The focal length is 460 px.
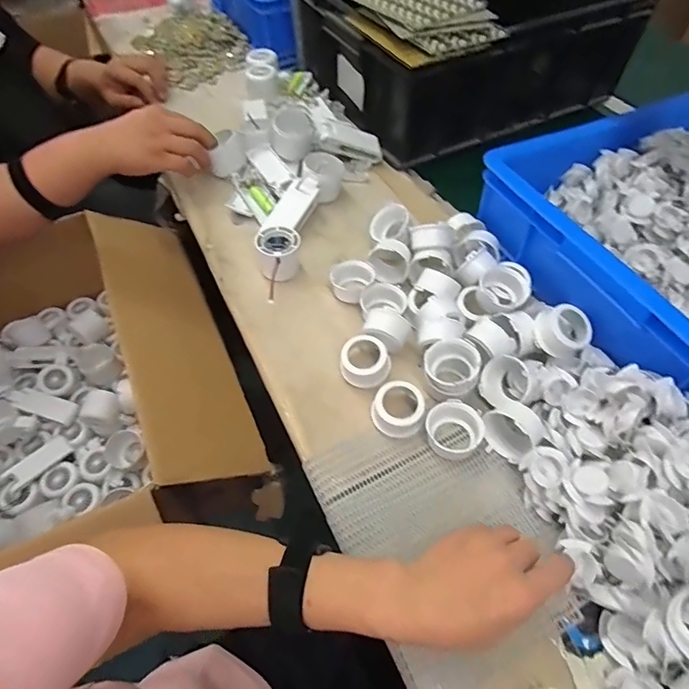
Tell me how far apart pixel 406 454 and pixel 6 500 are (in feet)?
2.071

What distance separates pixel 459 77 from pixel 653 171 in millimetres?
283

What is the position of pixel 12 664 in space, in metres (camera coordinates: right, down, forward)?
(-0.151, 0.146, 0.208)

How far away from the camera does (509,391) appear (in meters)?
0.474

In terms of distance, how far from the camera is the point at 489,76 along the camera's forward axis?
2.173 ft

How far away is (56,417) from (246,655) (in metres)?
0.491

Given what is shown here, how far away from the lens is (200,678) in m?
0.411

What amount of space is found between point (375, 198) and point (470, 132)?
0.204 meters

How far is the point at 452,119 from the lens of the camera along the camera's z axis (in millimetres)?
686

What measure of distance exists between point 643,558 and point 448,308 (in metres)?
0.272

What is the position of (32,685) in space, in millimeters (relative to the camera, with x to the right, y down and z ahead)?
(-146, 159, 213)

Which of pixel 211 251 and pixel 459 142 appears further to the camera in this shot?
pixel 459 142

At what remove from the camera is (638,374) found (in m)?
0.422

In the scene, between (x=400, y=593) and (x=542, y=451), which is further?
(x=542, y=451)

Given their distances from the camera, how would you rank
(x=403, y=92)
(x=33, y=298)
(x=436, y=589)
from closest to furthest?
(x=436, y=589)
(x=403, y=92)
(x=33, y=298)

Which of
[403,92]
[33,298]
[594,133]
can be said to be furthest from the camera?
[33,298]

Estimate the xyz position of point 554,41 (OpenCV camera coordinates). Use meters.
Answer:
(0.307, -0.443, 0.667)

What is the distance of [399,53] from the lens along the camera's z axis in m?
0.558

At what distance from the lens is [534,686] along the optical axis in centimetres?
34.1

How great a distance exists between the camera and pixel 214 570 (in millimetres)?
319

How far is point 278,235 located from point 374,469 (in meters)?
0.305

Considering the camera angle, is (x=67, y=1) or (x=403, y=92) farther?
(x=67, y=1)

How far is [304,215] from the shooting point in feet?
2.014
